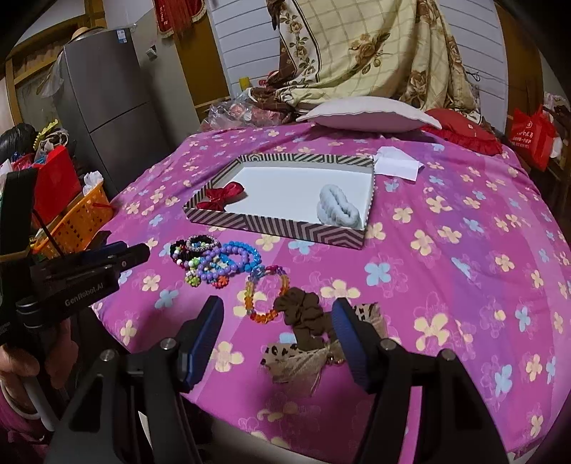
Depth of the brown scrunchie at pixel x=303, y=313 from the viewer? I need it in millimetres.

I'd estimate 206 millimetres.

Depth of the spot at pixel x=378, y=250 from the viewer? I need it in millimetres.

I'd estimate 278 millimetres.

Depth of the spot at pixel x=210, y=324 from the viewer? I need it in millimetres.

I'd estimate 94 millimetres.

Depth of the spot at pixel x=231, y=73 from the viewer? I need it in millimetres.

I'd estimate 1079 millimetres.

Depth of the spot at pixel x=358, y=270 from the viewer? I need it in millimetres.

I'd estimate 265 millimetres.

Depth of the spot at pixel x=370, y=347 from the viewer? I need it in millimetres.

I'd estimate 76 millimetres.

